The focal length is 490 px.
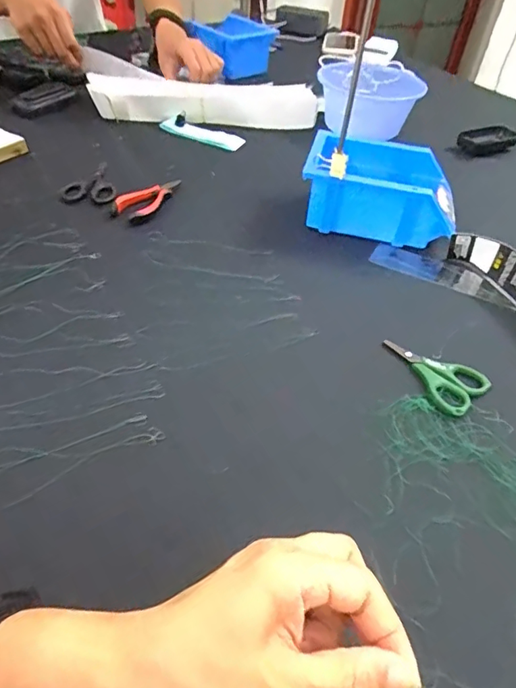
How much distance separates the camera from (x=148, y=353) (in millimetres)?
449

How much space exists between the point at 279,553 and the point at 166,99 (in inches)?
29.55

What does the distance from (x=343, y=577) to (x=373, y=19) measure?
9.188ft

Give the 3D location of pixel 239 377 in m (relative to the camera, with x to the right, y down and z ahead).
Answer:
(-0.016, 0.030, 0.436)

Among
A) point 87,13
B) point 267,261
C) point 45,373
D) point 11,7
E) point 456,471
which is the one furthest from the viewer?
point 87,13

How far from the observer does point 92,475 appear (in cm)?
36.0

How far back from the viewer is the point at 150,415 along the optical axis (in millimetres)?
401

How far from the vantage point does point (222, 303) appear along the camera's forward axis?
504 millimetres

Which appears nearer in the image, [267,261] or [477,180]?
[267,261]

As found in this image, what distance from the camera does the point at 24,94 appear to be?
2.523 ft

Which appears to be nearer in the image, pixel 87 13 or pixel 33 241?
pixel 33 241

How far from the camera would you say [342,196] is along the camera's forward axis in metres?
0.563

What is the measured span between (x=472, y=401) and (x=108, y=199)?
479 mm

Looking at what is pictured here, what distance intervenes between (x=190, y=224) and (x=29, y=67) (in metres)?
0.505

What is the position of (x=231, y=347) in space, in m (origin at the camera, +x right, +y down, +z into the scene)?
(-0.024, 0.003, 0.460)

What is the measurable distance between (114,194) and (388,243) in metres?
0.347

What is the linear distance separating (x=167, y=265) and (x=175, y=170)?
8.64 inches

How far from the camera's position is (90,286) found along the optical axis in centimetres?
50.8

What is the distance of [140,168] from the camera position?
0.676m

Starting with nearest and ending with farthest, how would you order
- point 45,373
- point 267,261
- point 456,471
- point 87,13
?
point 456,471, point 45,373, point 267,261, point 87,13

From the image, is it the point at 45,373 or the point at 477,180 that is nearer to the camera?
the point at 45,373

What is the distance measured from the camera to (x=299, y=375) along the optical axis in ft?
1.433

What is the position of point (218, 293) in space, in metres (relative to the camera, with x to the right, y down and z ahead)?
(-0.042, -0.053, 0.518)
